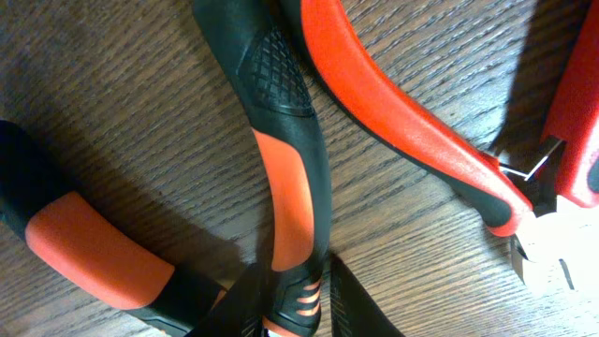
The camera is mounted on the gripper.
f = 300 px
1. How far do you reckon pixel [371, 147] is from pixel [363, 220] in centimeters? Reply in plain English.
I'd say 2.2 cm.
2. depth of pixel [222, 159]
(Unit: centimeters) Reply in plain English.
It's roughly 8.3 cm from the lens.
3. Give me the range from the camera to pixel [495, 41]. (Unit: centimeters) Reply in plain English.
I'd say 6.5 cm.
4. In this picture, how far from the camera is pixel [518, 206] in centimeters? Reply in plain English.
Looks like 6.7 cm.
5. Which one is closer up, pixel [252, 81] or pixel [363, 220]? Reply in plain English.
Pixel [252, 81] is the nearer one.
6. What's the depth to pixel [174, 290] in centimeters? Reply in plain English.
9.3 cm.
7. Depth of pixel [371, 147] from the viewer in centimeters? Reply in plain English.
Estimated at 7.8 cm.
